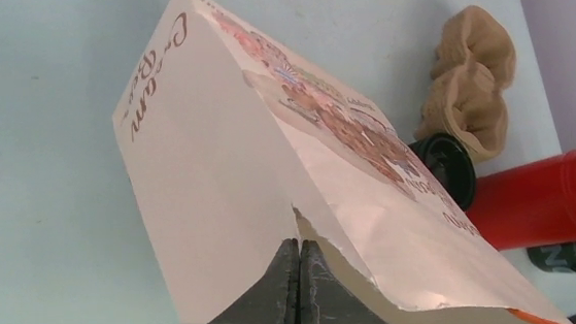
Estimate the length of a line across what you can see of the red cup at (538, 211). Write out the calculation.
Physical size ≈ 9.8 cm
Endpoints: (530, 163), (544, 243)
Size in the image = √((544 - 530)² + (243 - 163)²) = 81 px
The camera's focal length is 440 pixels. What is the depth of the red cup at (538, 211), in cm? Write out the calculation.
Depth = focal length × physical size / size in the image = 440 × 9.8 / 81 = 53.2 cm
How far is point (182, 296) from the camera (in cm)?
19.6
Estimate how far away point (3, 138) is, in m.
0.34
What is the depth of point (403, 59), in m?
0.60
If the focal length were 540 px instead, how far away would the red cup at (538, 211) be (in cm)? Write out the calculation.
Depth = focal length × physical size / size in the image = 540 × 9.8 / 81 = 65.3 cm
